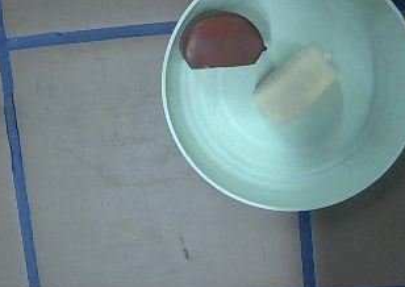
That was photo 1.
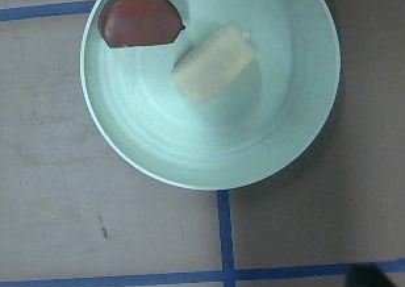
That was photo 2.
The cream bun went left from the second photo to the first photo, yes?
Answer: no
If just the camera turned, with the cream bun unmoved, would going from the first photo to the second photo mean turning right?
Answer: yes
